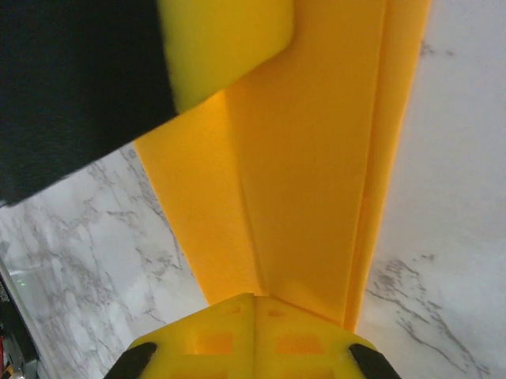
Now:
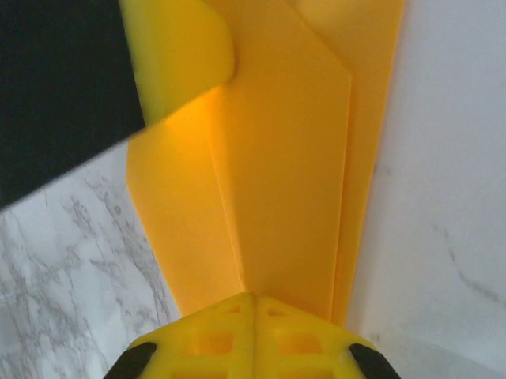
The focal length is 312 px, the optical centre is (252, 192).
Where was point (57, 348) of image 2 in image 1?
[82, 304]
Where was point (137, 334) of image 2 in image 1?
[159, 282]
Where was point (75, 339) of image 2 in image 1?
[98, 292]
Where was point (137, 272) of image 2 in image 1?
[157, 218]
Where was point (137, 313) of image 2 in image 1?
[158, 260]
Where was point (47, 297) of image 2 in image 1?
[68, 255]
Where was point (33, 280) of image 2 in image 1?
[54, 240]
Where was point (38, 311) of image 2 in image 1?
[62, 270]
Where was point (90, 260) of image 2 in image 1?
[108, 211]
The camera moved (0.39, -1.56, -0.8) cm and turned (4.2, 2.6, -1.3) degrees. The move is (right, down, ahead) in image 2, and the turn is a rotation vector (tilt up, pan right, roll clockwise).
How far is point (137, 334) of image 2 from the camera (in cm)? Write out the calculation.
In image 1: (159, 282)
Lens distortion: small
Corrected for the turn = (159, 282) rotated by (-4.2, -2.6, 1.3) degrees = (138, 307)
Disparity in y = 307 - 334 = -27 px
Pixels from centre = 307 - 192 = 115 px
Depth = (focal length * move down - pixels from centre * move ahead) / disparity = (312 * (-1.56) - 115 * (-0.8)) / (-27) = (-486.72 - (-92)) / (-27) = -394.72 / (-27) = 14.6 cm
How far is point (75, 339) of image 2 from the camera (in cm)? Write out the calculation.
In image 1: (98, 292)
Lens distortion: small
Corrected for the turn = (98, 292) rotated by (-4.2, -2.6, 1.3) degrees = (73, 317)
Disparity in y = 317 - 339 = -22 px
Pixels from centre = 317 - 192 = 125 px
Depth = (focal length * move down - pixels from centre * move ahead) / disparity = (312 * (-1.56) - 125 * (-0.8)) / (-22) = (-486.72 - (-100)) / (-22) = -386.72 / (-22) = 17.6 cm
